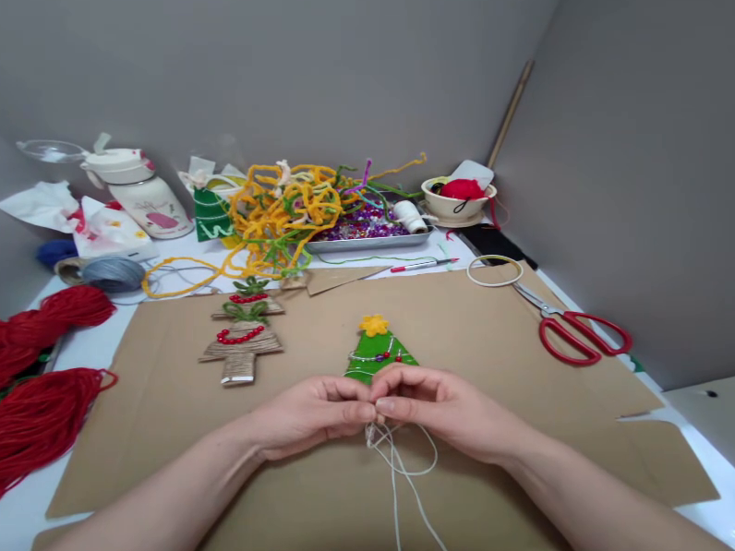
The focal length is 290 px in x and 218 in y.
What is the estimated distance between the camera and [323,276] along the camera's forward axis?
1.486ft

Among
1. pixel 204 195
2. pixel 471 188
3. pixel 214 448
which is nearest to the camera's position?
pixel 214 448

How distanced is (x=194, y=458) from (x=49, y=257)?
47.0 centimetres

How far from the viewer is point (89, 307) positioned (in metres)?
0.37

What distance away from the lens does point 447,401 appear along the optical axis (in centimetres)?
22.2

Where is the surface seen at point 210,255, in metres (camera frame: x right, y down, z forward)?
(-0.276, -0.045, 0.509)

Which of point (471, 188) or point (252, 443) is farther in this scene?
point (471, 188)

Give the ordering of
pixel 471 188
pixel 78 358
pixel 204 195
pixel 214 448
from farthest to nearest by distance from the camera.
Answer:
pixel 471 188
pixel 204 195
pixel 78 358
pixel 214 448

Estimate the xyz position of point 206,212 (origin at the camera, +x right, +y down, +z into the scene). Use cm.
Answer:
(-25.5, -13.3, 46.4)

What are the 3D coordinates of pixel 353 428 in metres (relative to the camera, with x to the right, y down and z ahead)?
(-0.012, 0.181, 0.243)

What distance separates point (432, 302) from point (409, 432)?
217mm

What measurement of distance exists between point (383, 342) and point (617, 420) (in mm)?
271

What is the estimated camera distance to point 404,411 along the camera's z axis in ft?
0.69

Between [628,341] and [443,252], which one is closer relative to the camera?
[628,341]

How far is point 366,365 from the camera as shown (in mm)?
317

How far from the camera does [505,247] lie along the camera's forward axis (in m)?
0.53

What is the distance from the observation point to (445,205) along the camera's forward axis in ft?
1.75

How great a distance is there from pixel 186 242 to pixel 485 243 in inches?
21.43

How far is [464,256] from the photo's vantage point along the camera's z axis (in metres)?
0.51

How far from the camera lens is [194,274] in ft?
1.50

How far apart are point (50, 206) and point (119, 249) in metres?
0.13

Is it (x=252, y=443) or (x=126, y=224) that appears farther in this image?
(x=126, y=224)

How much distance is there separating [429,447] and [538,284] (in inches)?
13.07
